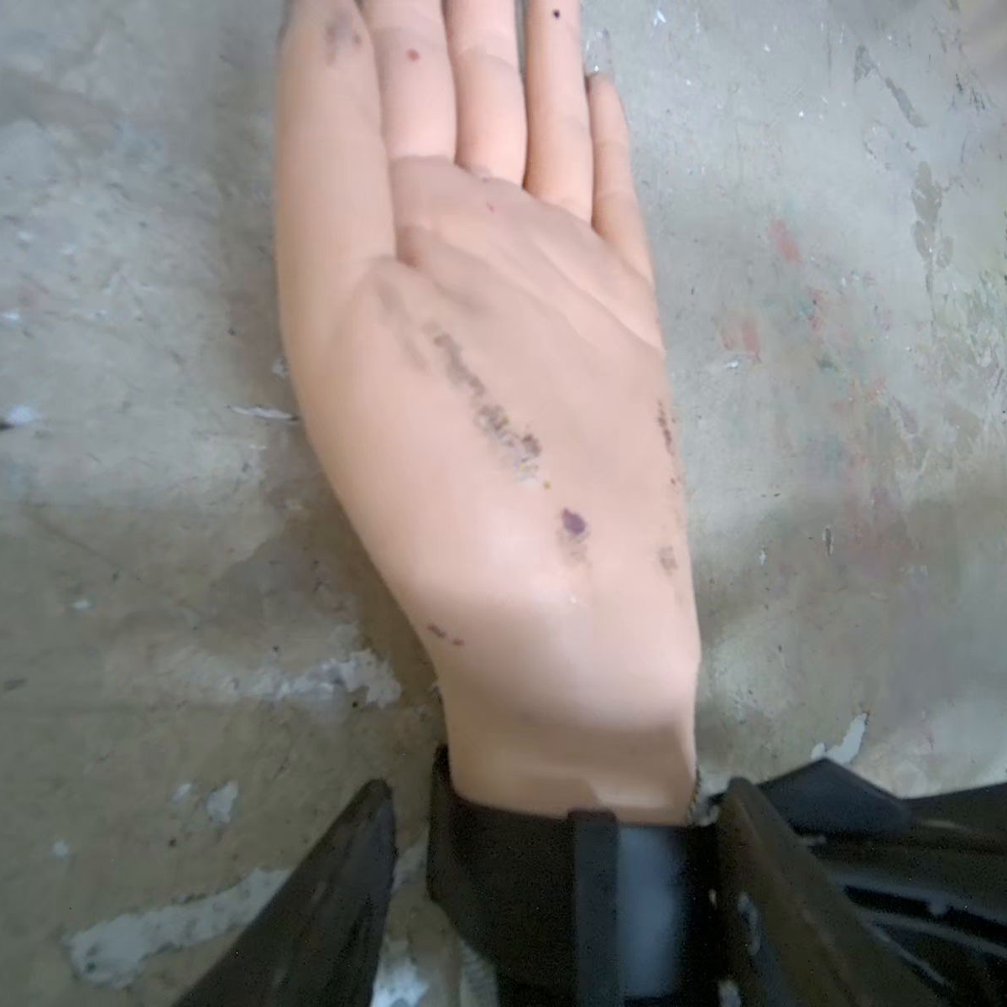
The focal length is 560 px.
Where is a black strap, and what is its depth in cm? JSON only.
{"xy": [619, 904], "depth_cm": 8.5}
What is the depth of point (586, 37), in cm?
17.0
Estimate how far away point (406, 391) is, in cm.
9.0
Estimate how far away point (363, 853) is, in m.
0.081
